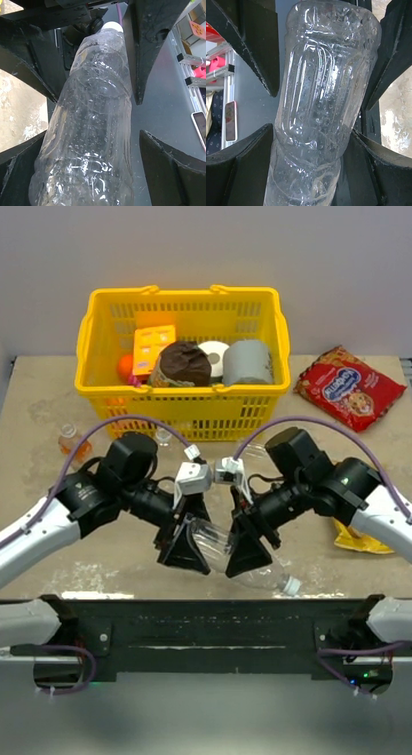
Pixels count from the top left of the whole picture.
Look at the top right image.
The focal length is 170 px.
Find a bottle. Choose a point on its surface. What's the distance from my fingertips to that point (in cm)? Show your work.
Where the fingertips would meet: pixel (307, 126), depth ≈ 14.9 cm
Bottle: pixel (322, 94), depth ≈ 9.1 cm
Ahead = object depth − fingertip depth = 9.1 − 14.9 = -5.8 cm
Right of the fingertips ≈ 0.9 cm
Down from the fingertips ≈ -2.4 cm
Distance = √(ahead² + right² + down²) = √((-5.8)² + 0.9² + (-2.4)²) = 6.3 cm
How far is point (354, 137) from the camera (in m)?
0.103
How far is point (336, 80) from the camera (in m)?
0.089
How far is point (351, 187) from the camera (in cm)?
9.9
